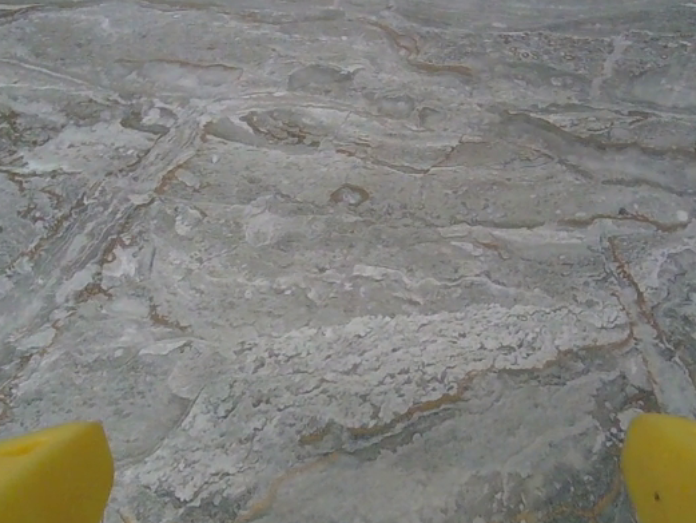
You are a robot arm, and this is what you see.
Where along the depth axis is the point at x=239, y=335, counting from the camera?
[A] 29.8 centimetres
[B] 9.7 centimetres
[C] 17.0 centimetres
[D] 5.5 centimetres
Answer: C
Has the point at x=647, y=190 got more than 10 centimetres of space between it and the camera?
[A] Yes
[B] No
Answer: A
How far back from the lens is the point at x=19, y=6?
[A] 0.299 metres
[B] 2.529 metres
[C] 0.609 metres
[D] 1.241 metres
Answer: A
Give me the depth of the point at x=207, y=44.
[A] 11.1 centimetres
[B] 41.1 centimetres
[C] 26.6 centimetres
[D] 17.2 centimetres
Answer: C
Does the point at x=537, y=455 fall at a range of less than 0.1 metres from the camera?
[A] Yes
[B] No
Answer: B
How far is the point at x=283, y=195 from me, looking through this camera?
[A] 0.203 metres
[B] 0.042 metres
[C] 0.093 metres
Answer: A
